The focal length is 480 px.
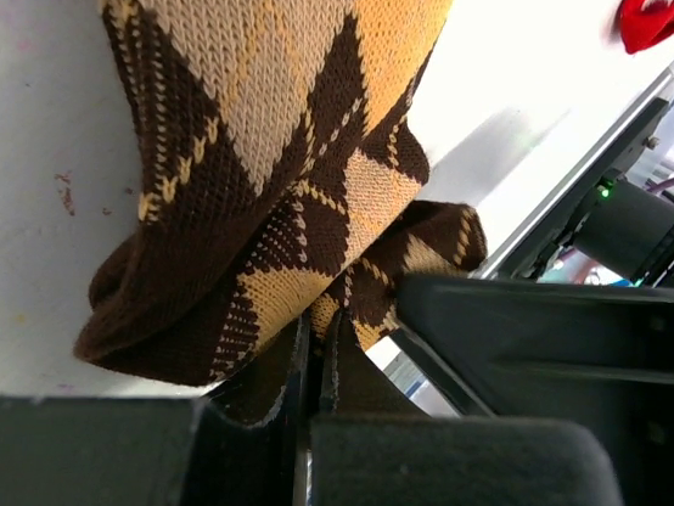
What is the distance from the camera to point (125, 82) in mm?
70

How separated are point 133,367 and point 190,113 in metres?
0.053

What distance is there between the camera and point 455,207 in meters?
0.144

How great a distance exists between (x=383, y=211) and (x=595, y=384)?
77 millimetres

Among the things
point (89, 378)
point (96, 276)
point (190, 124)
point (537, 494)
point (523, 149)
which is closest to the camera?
point (537, 494)

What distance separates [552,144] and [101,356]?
24.6 cm

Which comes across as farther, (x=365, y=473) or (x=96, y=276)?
(x=96, y=276)

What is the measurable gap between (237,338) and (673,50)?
376mm

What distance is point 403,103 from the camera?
109mm

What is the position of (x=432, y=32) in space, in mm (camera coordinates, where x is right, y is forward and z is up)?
(19, 97, 45)

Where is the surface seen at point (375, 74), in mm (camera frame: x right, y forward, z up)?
(7, 93, 35)

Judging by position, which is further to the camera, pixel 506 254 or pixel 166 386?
pixel 506 254

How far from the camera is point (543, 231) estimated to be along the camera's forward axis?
333 millimetres

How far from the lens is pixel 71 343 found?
10.2cm

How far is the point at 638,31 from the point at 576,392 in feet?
0.569

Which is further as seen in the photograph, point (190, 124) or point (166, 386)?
point (166, 386)

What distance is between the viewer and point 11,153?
72 mm

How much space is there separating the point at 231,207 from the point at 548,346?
100mm

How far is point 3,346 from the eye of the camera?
9.0 centimetres

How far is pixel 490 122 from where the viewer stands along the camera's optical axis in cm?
18.5

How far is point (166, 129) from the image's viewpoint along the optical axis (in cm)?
6.8

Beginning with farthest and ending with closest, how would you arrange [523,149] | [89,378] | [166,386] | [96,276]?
[523,149], [166,386], [89,378], [96,276]

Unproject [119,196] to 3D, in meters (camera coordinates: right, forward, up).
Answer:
(-0.040, 0.089, 0.011)
